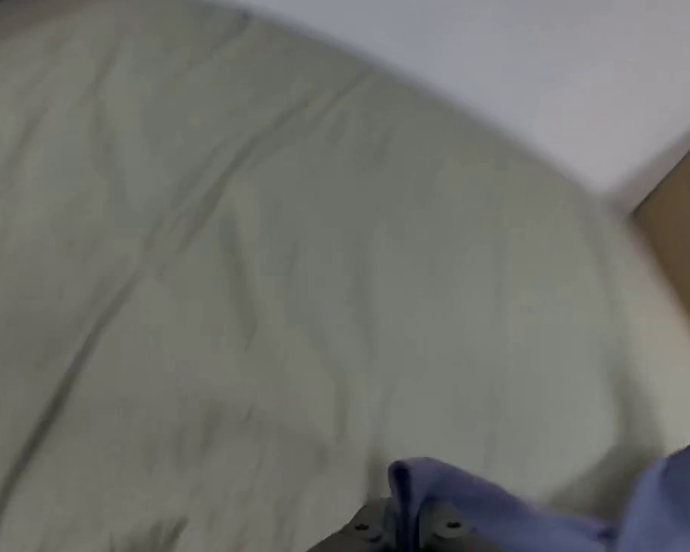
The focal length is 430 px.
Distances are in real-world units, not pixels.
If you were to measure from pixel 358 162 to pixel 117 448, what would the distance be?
358 mm

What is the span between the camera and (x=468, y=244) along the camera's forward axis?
1.423ft

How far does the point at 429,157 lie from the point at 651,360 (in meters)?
0.416

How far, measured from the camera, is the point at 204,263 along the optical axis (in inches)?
10.66

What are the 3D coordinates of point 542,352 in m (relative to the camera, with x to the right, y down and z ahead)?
(0.185, 0.070, 0.368)

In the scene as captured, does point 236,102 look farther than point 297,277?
Yes

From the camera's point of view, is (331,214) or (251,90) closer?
(331,214)

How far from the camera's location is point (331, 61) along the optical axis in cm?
65.4

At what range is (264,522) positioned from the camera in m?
0.181

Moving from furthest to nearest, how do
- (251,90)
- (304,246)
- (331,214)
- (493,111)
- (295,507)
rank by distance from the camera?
1. (493,111)
2. (251,90)
3. (331,214)
4. (304,246)
5. (295,507)

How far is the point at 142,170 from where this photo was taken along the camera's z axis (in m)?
0.303

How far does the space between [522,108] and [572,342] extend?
65.8 centimetres

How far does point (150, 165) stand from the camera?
0.311 metres

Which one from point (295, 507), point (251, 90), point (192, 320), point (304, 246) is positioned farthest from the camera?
point (251, 90)

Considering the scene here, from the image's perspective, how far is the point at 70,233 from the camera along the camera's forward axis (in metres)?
0.240

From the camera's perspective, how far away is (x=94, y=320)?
0.212m

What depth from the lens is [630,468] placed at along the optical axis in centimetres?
31.3

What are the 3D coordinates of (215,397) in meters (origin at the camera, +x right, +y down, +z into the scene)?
(-0.070, 0.062, 0.214)

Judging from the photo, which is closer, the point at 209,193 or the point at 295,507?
the point at 295,507

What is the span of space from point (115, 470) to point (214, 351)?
86mm

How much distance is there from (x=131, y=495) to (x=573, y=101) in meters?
1.029

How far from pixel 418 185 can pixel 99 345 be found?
0.369 meters

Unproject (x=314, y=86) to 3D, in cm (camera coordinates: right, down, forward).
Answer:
(-4.6, -25.4, 54.4)
